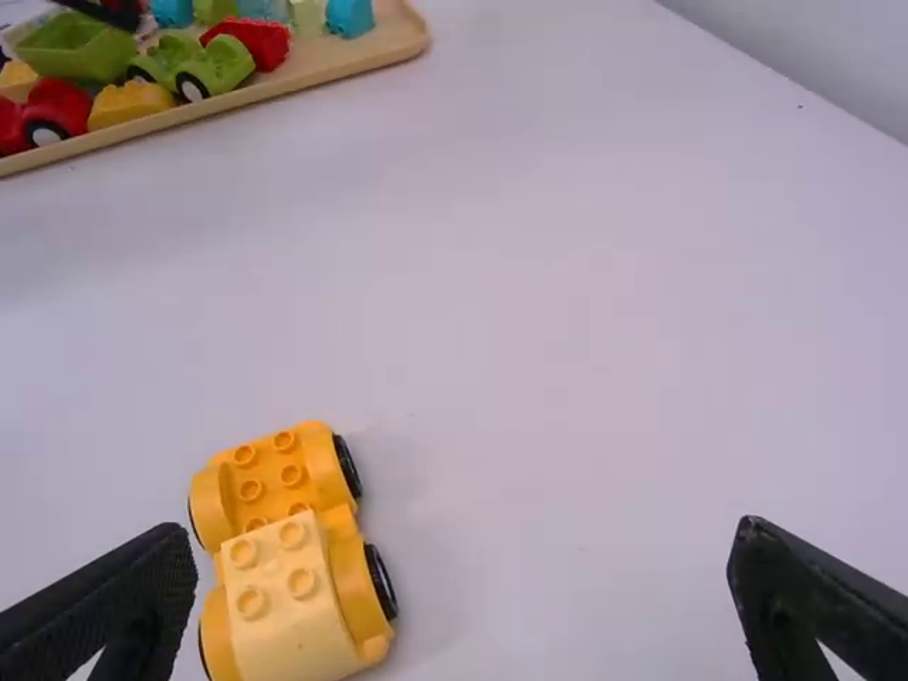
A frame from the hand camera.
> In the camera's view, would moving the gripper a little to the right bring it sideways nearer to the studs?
no
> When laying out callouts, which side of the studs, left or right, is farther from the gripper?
left
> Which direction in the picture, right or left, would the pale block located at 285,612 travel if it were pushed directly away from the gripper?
left
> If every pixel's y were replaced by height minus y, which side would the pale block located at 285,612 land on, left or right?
left
